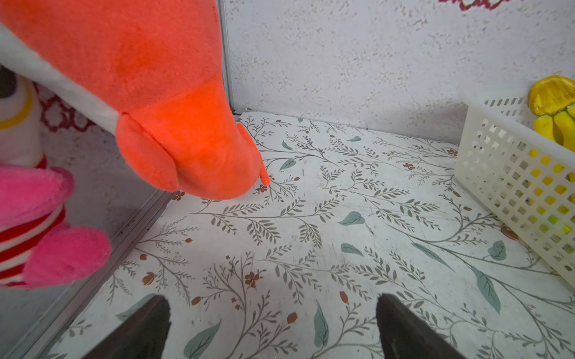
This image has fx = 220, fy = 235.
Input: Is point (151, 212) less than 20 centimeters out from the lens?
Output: no
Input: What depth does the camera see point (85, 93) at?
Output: Roughly 9.7 centimeters from the viewpoint.
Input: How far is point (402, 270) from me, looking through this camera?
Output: It's 21.3 centimeters away.
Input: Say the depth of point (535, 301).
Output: It's about 19.8 centimeters away.
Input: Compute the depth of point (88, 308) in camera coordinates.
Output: The depth is 18.0 centimeters.
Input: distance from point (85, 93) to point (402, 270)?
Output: Straight line: 25.9 centimeters.
